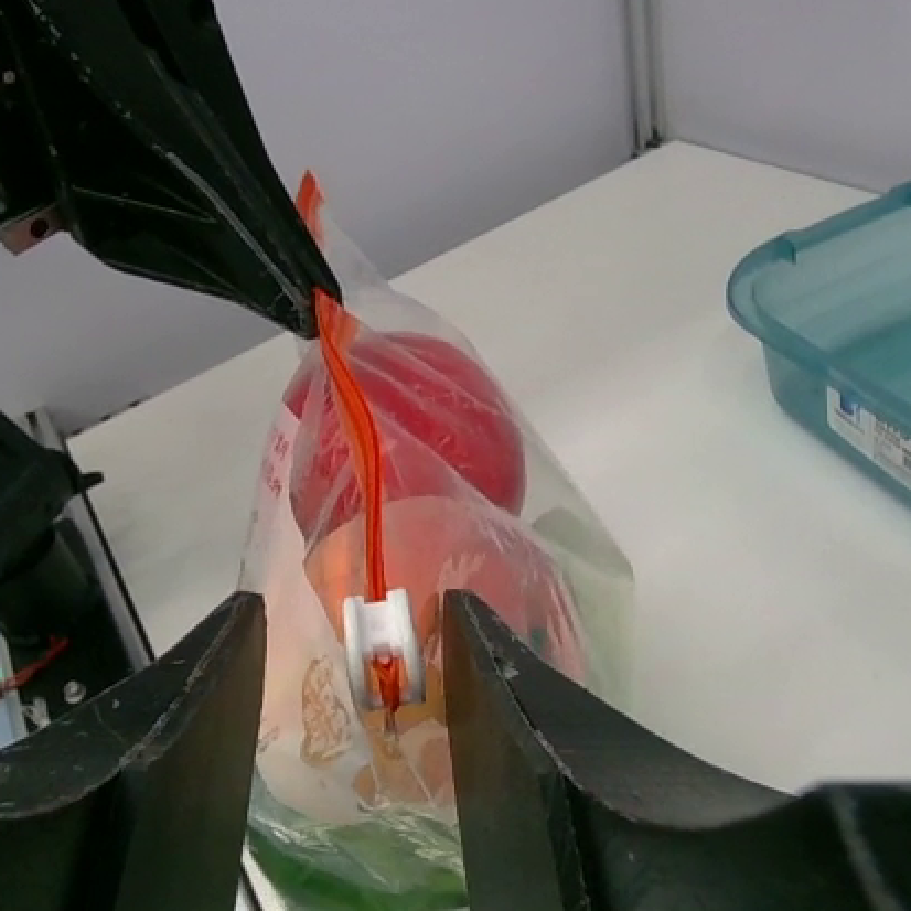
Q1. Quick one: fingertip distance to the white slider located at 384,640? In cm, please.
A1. 1.0 centimeters.

